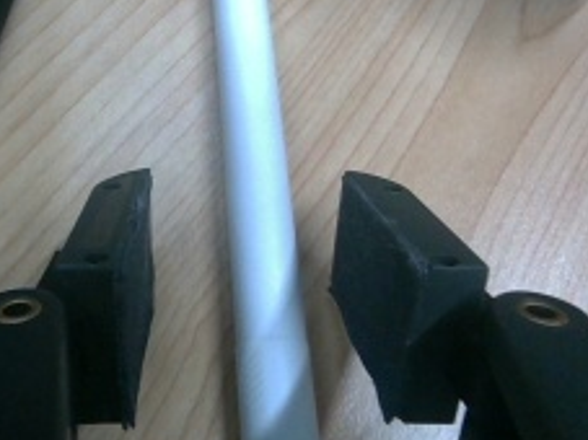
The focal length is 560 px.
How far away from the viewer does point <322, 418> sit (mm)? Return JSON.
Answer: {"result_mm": 103}
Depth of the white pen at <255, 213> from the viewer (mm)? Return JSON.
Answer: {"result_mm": 92}
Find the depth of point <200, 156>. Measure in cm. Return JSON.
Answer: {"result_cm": 12.0}
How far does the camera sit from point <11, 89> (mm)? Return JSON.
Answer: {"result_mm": 118}
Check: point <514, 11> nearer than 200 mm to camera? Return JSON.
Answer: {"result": true}
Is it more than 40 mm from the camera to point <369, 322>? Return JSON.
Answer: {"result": true}
